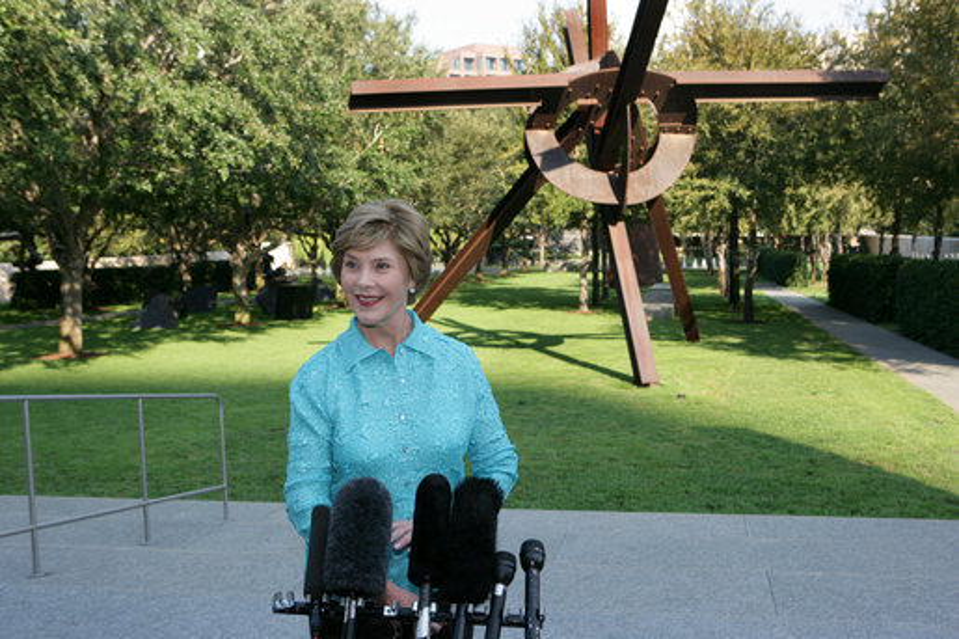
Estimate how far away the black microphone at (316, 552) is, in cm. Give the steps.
Edges: (320, 505), (313, 599)
True size across the view ≈ 20.6 cm
Size in the image = √((320 - 313)² + (599 - 505)²) = 94 px
Focal length ≈ 860 px
Depth = focal length · true size / size in the image = 860 · 20.6 / 94 = 188.5 cm
